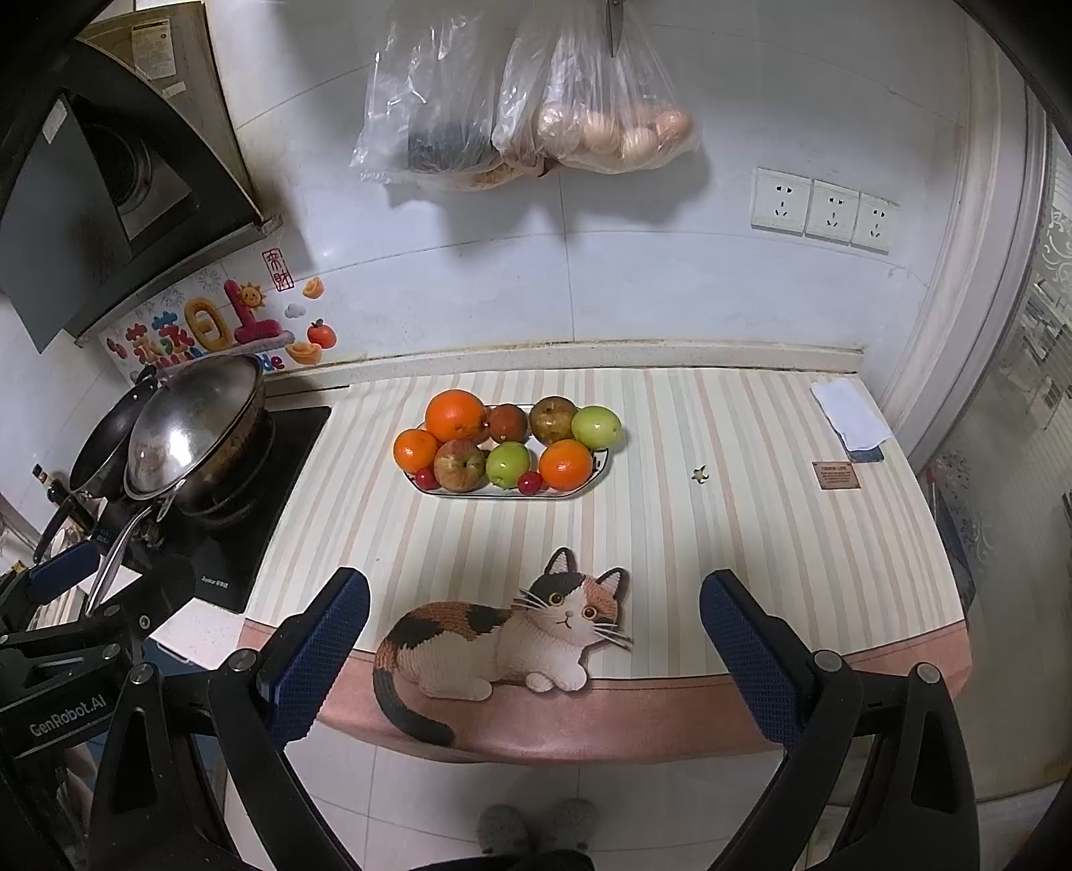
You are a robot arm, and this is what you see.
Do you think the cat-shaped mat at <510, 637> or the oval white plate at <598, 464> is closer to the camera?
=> The cat-shaped mat.
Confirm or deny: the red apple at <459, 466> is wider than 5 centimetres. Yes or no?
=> Yes.
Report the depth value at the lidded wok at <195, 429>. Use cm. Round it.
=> 45 centimetres.
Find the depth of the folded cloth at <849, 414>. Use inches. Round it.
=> 20 inches.
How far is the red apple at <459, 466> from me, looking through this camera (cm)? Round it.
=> 49 centimetres.
